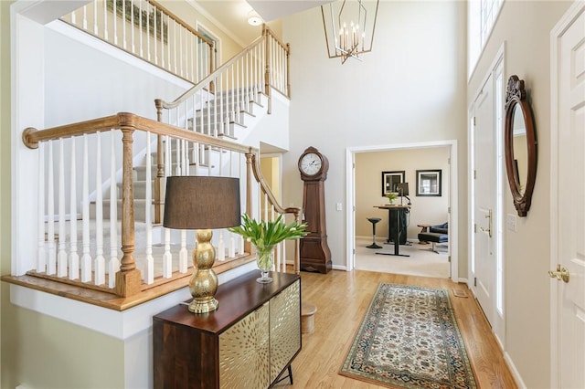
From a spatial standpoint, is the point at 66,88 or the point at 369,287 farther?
the point at 369,287

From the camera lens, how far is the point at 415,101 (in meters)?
4.42

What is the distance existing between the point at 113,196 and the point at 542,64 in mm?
2418

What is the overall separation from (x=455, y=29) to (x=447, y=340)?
163 inches

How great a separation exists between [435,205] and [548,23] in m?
6.40

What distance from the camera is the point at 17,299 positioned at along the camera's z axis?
5.83 ft

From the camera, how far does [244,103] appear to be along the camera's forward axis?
159 inches

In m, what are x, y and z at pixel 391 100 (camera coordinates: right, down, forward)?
(1.56, -1.47, 4.57)

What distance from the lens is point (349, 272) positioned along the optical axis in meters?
4.75

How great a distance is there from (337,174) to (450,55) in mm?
2382

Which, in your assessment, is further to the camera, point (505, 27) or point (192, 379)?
point (505, 27)

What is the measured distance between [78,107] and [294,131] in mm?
3143

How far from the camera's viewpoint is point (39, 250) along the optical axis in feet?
5.89

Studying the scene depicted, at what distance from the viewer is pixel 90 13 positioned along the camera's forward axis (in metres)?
3.58

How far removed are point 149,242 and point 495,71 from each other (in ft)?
9.88

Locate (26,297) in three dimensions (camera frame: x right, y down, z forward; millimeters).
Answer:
(-1573, 609, 1722)

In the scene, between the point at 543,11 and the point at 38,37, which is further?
the point at 38,37

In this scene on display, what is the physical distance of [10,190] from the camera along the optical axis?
1.82 metres

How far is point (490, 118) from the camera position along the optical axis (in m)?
2.74

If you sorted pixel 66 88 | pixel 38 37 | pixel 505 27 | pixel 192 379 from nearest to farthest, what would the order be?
pixel 192 379 → pixel 38 37 → pixel 505 27 → pixel 66 88

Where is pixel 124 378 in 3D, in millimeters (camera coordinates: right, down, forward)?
(-790, 867, 1368)

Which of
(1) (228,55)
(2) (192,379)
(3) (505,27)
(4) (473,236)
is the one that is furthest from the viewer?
(1) (228,55)

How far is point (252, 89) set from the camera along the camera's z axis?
4.17 metres
